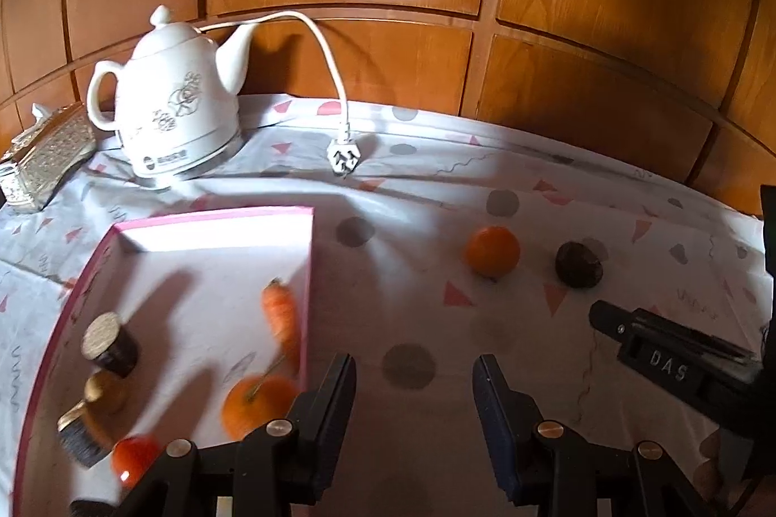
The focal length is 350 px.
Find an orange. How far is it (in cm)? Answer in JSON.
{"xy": [492, 250], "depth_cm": 23.6}
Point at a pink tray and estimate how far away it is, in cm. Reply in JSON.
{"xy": [185, 281], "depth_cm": 21.0}
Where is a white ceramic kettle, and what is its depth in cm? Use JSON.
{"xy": [179, 83], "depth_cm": 24.2}
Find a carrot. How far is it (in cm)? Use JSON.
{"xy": [279, 306], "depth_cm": 18.9}
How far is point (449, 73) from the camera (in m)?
0.375
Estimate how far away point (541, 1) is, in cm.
28.9
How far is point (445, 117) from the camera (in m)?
0.389
